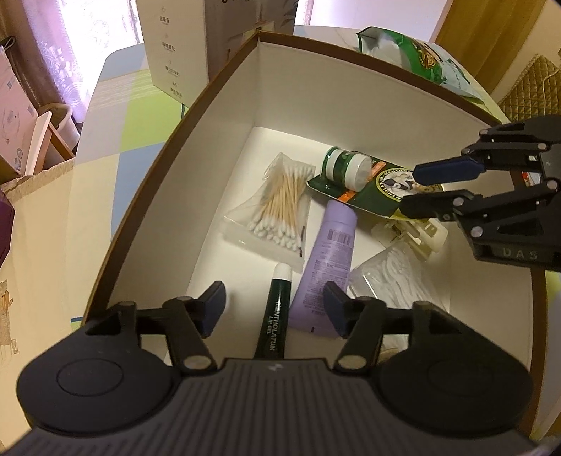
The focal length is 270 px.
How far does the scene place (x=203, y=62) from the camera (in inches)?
8.04

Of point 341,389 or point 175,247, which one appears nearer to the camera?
point 341,389

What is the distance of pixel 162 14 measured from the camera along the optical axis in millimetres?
177

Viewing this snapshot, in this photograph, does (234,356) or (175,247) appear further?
(234,356)

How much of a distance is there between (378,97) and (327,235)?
5.28 inches

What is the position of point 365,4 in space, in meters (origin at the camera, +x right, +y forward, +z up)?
(0.318, 0.677, 0.822)

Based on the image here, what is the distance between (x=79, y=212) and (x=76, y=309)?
0.10 meters

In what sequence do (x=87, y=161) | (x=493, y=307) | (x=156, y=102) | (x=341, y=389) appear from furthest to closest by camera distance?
(x=156, y=102), (x=87, y=161), (x=493, y=307), (x=341, y=389)

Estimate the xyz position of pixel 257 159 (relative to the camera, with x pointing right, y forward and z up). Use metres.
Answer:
(-0.023, 0.260, 0.069)

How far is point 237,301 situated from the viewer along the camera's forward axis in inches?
7.92

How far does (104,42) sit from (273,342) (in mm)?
1425

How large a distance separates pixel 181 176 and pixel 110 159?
176mm

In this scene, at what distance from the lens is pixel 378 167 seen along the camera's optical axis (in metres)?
0.23

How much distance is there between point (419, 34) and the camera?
52.8 cm

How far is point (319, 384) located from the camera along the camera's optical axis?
52 millimetres

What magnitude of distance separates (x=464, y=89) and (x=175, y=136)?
1.709ft

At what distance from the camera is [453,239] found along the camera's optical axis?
0.24m

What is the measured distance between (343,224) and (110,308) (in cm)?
17.6

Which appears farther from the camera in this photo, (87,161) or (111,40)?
(111,40)

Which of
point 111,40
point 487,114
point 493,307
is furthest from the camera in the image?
point 111,40

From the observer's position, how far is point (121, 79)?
299 millimetres

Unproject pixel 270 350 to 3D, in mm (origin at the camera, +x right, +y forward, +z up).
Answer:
(-7, 180, -90)

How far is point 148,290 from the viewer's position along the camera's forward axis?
127 millimetres
